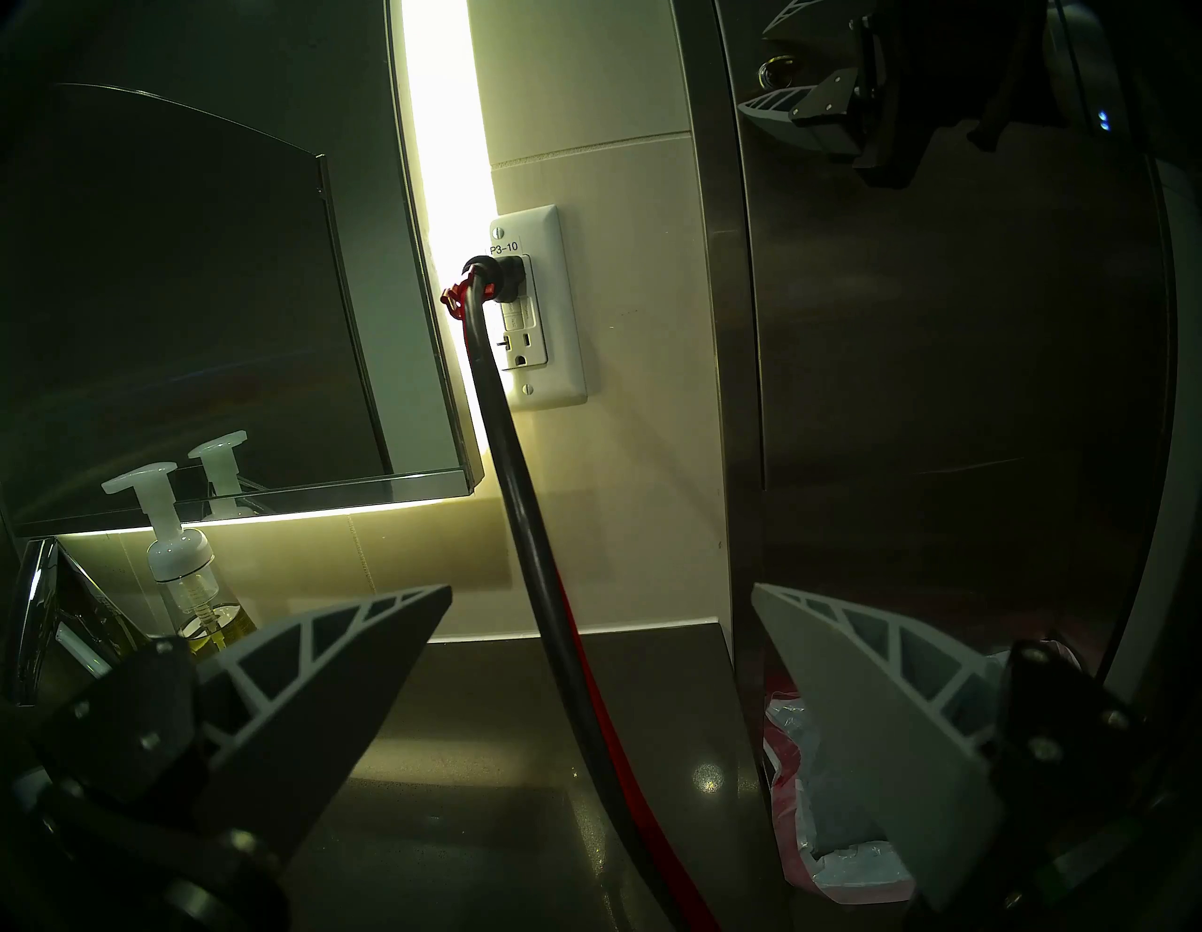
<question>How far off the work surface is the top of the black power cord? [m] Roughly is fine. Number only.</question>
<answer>0.27</answer>
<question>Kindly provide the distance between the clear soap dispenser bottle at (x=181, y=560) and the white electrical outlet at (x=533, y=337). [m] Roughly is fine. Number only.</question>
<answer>0.27</answer>
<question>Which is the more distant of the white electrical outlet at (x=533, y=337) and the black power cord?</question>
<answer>white electrical outlet</answer>
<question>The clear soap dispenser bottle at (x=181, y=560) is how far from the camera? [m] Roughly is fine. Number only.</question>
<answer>0.25</answer>
